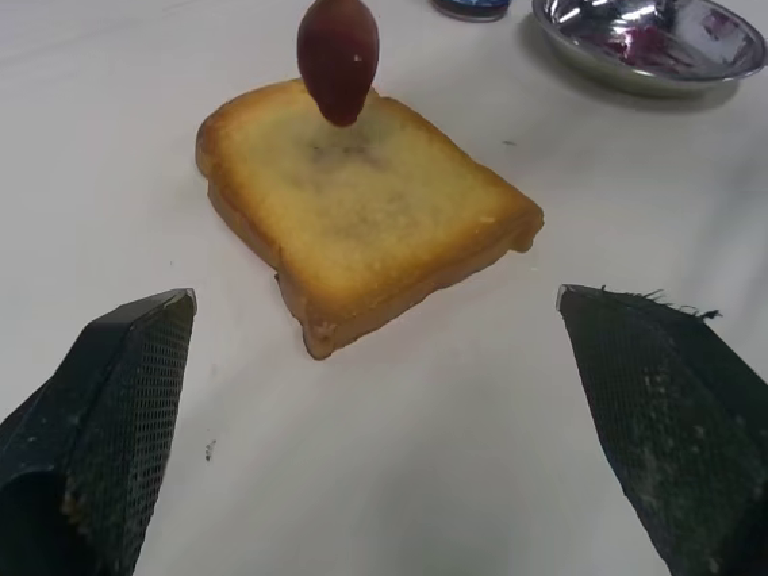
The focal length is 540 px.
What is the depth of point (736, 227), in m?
0.249
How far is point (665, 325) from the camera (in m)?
0.073
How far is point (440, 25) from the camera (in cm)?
36.2
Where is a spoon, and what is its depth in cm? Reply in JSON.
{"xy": [338, 46], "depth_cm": 18.5}
